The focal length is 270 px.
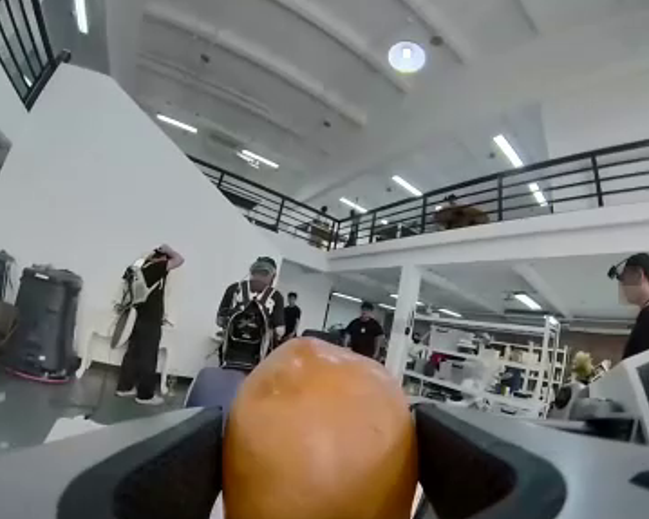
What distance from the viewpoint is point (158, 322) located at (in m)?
2.370

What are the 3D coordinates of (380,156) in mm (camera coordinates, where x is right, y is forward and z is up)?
(1200, 5648, 2213)

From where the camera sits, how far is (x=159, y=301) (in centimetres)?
241.7

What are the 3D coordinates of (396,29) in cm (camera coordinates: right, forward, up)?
(122.0, 378.4, 384.3)

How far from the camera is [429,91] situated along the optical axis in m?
4.712

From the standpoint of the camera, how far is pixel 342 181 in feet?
21.770

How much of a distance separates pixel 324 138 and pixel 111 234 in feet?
18.496

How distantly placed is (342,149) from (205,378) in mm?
6510

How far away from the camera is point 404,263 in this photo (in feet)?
13.631

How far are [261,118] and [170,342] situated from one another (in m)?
5.652

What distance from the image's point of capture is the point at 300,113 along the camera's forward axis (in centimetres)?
601.2

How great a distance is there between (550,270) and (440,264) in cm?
146.0

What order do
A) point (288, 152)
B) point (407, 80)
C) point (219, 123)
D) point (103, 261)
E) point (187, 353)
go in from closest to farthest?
point (103, 261) → point (187, 353) → point (407, 80) → point (219, 123) → point (288, 152)

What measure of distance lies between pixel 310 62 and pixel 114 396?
6.032m

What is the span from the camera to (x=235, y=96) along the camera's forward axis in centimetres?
548.7

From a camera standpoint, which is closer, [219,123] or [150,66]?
[150,66]

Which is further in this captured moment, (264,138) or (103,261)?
(264,138)

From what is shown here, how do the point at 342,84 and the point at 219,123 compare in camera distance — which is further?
the point at 219,123

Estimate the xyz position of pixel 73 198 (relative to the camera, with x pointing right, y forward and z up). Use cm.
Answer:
(-263.3, 222.9, 69.5)

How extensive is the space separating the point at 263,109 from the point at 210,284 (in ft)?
15.325

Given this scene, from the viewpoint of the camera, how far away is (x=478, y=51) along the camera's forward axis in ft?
12.245

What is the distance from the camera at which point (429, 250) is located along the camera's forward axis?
3819 millimetres

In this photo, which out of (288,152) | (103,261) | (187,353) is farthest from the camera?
(288,152)
